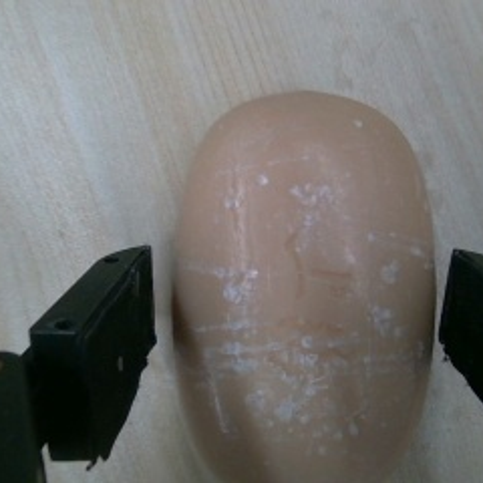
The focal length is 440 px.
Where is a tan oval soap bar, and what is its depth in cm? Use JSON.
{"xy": [304, 280], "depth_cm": 7.2}
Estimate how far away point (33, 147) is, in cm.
11.2
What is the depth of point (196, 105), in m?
0.113
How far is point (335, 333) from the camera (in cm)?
7.2
